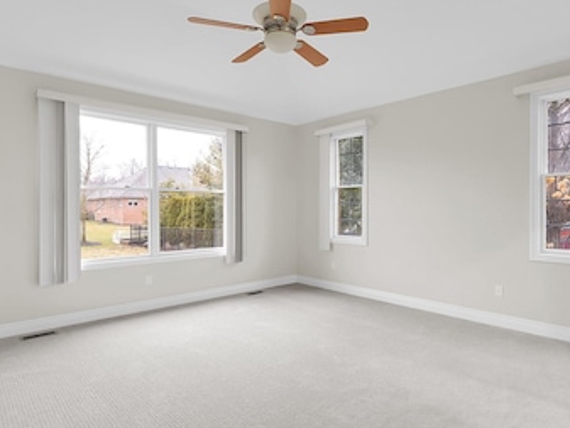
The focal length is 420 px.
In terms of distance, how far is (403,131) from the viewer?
5001 millimetres

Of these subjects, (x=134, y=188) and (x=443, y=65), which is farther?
(x=134, y=188)

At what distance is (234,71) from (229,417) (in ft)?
12.1

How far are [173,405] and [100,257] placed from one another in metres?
2.62

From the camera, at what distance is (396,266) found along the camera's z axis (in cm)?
513

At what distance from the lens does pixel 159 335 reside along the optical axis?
13.5 ft

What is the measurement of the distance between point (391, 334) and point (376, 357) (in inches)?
25.6

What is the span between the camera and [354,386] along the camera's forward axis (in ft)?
9.42

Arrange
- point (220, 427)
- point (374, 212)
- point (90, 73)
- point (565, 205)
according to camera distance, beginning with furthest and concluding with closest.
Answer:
point (374, 212) > point (90, 73) > point (565, 205) > point (220, 427)

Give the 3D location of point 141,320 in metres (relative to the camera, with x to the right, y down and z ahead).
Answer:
(-1.52, 1.15, 4.66)

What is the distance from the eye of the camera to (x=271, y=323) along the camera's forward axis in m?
4.41

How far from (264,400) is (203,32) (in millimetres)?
3306

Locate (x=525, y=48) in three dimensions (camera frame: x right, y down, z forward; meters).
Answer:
(2.22, -1.52, 3.65)

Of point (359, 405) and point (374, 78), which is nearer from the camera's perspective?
point (359, 405)

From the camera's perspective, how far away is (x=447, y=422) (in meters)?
2.36

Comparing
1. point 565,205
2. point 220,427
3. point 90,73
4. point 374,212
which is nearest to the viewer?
point 220,427

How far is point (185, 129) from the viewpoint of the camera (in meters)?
5.47

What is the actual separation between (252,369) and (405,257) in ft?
8.42

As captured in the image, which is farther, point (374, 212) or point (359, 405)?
point (374, 212)

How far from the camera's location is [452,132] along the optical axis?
14.7 ft

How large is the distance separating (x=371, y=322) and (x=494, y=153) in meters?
2.17

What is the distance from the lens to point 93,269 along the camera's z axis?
4.71m

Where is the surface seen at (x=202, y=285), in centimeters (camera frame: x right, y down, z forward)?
(-105, 93, 559)
